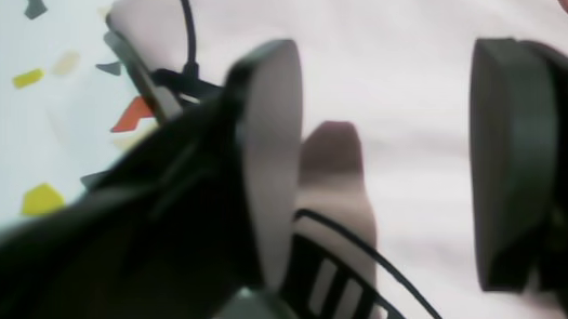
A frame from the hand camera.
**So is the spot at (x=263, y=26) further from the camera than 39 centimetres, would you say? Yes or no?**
No

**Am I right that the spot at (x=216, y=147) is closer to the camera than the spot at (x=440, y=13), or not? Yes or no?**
Yes

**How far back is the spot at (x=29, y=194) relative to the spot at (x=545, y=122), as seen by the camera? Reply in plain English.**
Subtracting the depth of the spot at (x=545, y=122) from that of the spot at (x=29, y=194) gives 12.9 centimetres.

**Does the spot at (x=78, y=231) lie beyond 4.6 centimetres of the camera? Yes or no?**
Yes

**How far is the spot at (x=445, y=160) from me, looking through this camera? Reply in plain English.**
Along the camera's viewing axis, the spot at (x=445, y=160) is 20.2 centimetres out.

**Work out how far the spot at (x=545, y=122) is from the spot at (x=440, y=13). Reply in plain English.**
The estimated distance from the spot at (x=440, y=13) to the spot at (x=545, y=122) is 15.2 centimetres.

